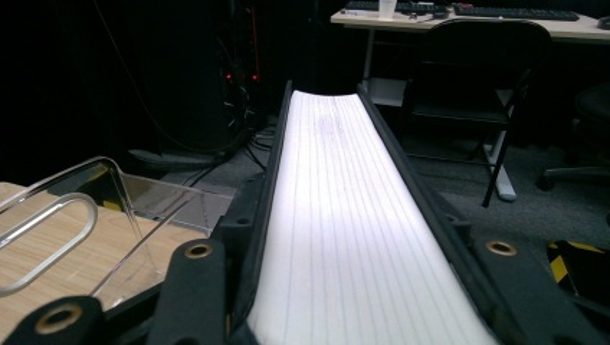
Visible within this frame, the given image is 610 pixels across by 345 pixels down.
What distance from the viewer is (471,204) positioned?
1425 millimetres

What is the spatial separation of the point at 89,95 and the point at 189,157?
516mm

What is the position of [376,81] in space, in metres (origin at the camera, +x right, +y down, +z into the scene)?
(0.386, -0.491, 1.681)

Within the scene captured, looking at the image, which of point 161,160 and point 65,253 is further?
point 161,160

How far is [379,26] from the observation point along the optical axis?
1203mm

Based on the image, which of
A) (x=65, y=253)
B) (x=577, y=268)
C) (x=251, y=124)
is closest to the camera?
(x=65, y=253)

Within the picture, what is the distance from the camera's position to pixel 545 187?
1.519 meters

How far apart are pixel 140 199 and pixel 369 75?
1565mm

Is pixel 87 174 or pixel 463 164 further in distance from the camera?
pixel 463 164

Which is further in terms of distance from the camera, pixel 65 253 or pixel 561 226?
pixel 561 226

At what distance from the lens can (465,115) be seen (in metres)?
1.271

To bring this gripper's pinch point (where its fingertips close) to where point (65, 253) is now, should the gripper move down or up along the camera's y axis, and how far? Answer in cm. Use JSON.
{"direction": "down", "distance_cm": 5.2}

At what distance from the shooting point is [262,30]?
175.0 cm

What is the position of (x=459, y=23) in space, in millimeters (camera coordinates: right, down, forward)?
(532, -510, 1065)

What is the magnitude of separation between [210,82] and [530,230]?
4.968 feet

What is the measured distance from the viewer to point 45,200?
20.6 centimetres

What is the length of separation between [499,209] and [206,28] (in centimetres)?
150.1

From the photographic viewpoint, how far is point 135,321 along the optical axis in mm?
60

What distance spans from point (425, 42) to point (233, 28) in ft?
3.412

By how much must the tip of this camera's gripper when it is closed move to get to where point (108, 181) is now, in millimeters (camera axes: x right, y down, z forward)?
(-161, 1, 130)

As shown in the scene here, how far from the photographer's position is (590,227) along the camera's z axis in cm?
130.9

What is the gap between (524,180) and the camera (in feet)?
5.205

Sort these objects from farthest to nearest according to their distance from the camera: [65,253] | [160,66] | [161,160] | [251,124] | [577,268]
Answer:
[251,124] > [161,160] > [160,66] > [577,268] > [65,253]

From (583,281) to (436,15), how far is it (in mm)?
1100

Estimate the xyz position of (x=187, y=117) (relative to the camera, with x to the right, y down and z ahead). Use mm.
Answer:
(-545, -259, 1459)

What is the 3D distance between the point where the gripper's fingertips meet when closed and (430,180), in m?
1.592

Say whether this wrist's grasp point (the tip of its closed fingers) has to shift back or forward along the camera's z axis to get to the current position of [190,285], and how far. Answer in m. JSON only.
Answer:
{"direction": "back", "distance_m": 0.057}
